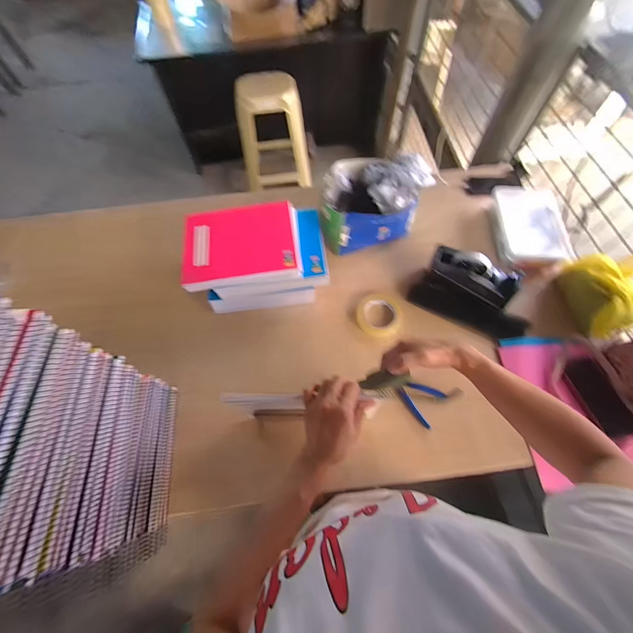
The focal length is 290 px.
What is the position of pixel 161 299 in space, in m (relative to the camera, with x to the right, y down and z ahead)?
(-0.398, -0.044, 0.752)

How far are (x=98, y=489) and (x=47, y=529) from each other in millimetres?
71

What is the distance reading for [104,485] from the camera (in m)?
0.40

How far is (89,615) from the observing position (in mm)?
1334

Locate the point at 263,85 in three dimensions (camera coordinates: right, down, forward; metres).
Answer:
(-0.323, -1.395, 1.774)

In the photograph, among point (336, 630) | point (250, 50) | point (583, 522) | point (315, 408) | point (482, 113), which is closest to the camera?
point (336, 630)

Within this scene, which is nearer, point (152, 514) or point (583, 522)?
point (583, 522)

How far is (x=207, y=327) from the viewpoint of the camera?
803 millimetres

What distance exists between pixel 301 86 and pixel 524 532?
256.6 centimetres

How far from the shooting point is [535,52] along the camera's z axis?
77.4 cm

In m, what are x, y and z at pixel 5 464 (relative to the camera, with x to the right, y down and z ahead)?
(-0.300, 0.142, 0.283)

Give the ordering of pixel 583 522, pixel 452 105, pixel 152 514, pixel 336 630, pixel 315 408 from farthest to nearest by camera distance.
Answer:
pixel 452 105 → pixel 152 514 → pixel 315 408 → pixel 583 522 → pixel 336 630

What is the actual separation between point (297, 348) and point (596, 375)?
2.357 ft

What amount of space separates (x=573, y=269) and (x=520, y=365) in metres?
0.29

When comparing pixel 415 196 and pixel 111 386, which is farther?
pixel 415 196

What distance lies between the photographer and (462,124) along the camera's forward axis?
1.19 meters

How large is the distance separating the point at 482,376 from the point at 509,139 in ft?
3.05

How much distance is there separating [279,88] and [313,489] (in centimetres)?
219.2

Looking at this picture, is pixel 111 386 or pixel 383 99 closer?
pixel 111 386

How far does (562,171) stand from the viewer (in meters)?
0.83

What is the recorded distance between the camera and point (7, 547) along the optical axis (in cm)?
28.0

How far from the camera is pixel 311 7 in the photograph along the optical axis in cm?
173.9

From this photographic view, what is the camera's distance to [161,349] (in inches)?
30.02
